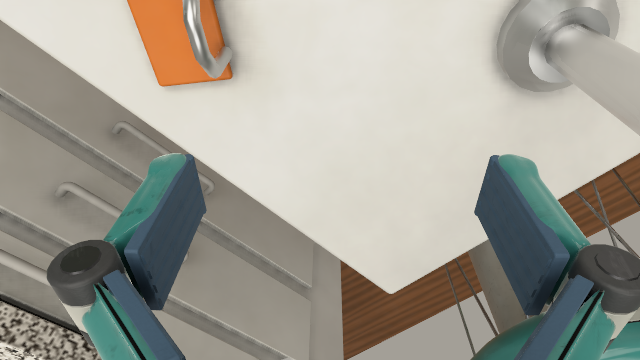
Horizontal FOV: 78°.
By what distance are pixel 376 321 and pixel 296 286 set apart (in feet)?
3.685

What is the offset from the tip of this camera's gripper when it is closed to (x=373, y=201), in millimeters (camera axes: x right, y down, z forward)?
(54, 24, 310)

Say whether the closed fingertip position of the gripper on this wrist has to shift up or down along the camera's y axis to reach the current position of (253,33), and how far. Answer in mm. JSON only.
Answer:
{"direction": "up", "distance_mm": 127}

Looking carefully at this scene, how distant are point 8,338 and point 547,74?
26.90 inches

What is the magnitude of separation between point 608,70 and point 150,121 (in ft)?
1.239

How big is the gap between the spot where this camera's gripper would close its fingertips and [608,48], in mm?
235

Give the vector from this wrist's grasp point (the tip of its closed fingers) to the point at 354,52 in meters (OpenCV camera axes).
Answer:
(0.024, -0.113, 0.210)

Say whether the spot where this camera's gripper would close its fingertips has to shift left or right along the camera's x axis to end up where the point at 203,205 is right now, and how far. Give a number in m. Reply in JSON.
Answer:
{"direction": "left", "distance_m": 0.048}

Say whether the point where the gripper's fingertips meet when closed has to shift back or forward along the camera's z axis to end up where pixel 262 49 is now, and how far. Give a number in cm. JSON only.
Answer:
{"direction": "forward", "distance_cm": 21.0}

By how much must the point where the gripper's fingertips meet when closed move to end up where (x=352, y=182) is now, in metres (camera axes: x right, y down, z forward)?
(0.029, 0.002, 0.295)

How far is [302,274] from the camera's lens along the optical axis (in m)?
1.055

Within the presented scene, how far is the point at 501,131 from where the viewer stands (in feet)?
1.282

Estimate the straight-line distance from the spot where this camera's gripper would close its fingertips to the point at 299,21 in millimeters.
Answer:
239

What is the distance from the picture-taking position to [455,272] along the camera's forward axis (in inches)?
69.73

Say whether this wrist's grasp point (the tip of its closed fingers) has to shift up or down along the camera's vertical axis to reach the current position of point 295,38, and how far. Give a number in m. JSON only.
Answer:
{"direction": "up", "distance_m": 0.123}

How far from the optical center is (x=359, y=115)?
15.08 inches

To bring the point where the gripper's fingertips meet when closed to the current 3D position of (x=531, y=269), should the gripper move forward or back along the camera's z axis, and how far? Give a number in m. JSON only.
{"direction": "back", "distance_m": 0.035}

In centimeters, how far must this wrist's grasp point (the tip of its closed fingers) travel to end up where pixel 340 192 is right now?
30.4

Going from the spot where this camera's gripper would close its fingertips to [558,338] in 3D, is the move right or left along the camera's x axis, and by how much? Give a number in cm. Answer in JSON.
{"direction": "right", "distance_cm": 3.9}

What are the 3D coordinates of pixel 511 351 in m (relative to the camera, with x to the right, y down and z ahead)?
(0.259, 0.232, 0.531)
